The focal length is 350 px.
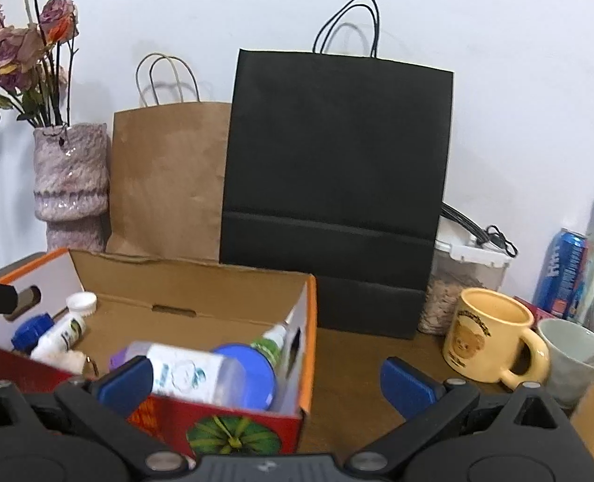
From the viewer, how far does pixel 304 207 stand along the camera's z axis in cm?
40.5

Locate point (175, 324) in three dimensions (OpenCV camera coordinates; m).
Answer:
(-0.144, 0.098, 0.387)

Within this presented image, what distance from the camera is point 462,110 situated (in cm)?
45.4

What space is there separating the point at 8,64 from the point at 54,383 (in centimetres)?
42.4

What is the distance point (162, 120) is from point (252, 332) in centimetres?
32.3

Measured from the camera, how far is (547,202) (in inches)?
18.24

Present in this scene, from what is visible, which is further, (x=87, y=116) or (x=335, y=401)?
(x=87, y=116)

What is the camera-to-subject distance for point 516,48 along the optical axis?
410 mm

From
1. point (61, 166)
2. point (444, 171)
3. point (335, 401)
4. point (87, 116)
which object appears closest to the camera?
point (335, 401)

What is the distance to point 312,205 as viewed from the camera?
1.322 feet

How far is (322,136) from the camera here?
1.263 feet

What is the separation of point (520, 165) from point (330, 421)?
1.534ft

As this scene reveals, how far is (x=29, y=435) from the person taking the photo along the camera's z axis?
0.151ft

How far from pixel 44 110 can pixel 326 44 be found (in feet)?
1.456

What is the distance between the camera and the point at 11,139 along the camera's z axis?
557 mm

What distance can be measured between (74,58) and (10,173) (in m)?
0.307

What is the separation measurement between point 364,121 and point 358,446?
32.7cm

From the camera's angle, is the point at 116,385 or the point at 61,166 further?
the point at 61,166

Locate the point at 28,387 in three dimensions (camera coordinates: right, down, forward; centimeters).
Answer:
(-19.9, 10.4, 18.4)

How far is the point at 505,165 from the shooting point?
0.463m

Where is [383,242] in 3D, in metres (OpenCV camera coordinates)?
(0.100, 0.001, 0.398)

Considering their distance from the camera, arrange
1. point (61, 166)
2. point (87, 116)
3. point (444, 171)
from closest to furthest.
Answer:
point (444, 171)
point (61, 166)
point (87, 116)

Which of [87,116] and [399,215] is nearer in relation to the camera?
[399,215]
